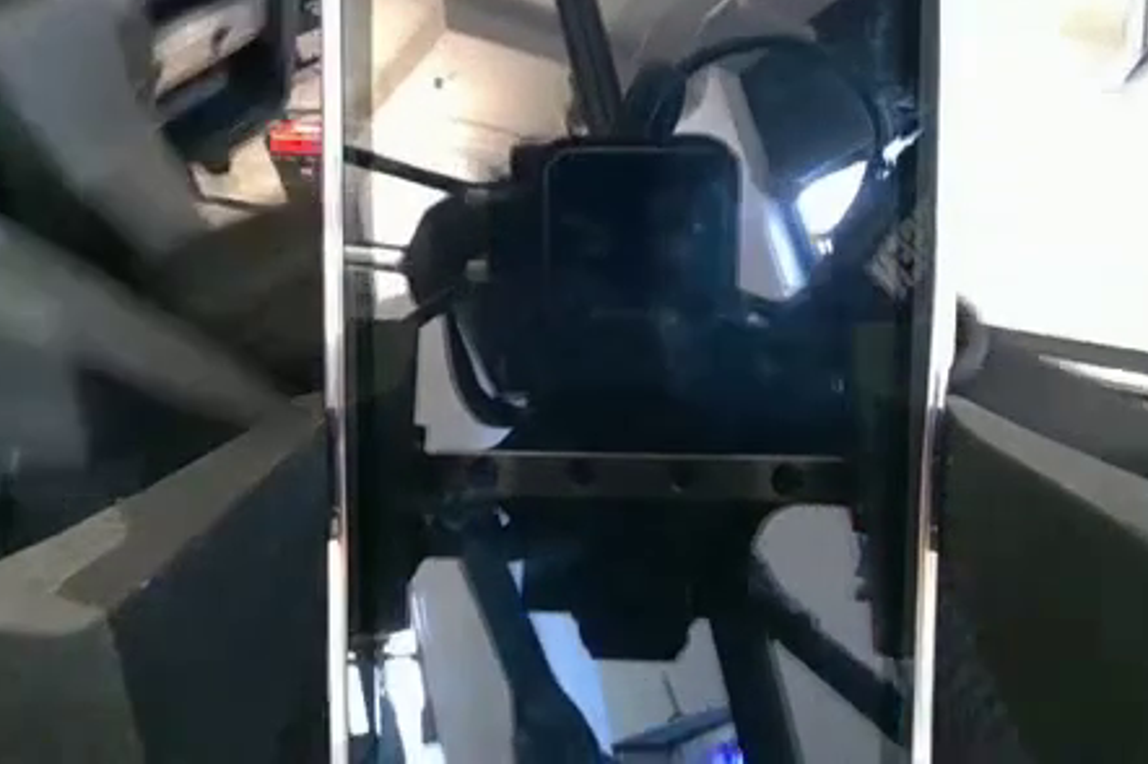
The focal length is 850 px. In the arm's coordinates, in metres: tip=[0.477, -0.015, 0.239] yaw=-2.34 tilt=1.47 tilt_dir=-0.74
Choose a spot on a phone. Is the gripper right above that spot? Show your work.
Phone: at (640, 219)
Going straight down, the gripper lands at: (649, 462)
Offset right in the picture ≈ 0.007 m
Offset up in the picture ≈ 0.016 m
Picture right, in the arm's axes = (cos(yaw), sin(yaw)) = (cos(-2.34), sin(-2.34)) = (-0.696, -0.718)
Picture up, in the arm's axes = (-sin(yaw), cos(yaw)) = (0.718, -0.696)
Move = offset right * picture right + offset up * picture up = 0.007 * (-0.696, -0.718) + 0.016 * (0.718, -0.696) = (0.007, -0.016) m
Target = tip + move = (0.477, -0.015) + (0.007, -0.016) = (0.484, -0.031) m
Distance to move = sqrt(0.007^2 + (-0.016)^2) = 0.017 m
Lined up (within 0.02 m)? 0.017 < 0.02, so yes
